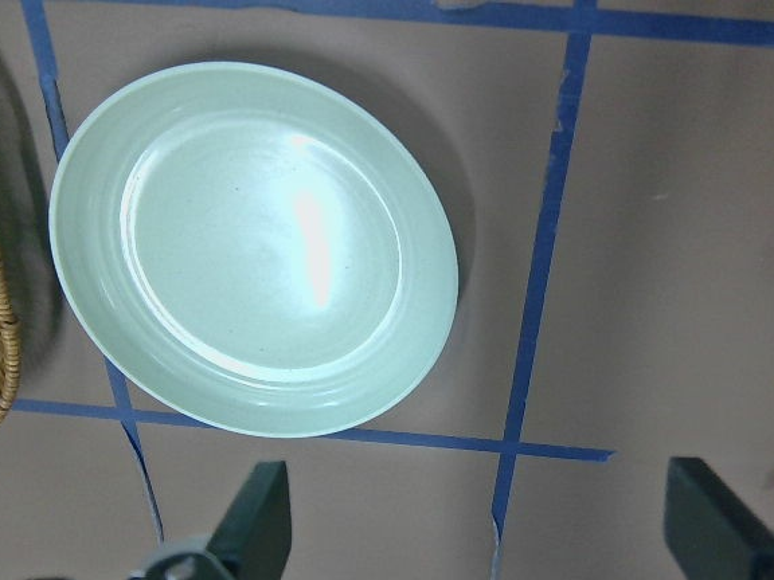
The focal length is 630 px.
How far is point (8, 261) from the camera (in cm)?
33.4
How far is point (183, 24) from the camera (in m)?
0.269
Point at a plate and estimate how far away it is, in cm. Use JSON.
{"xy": [254, 255], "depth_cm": 31.7}
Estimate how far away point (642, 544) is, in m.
0.414
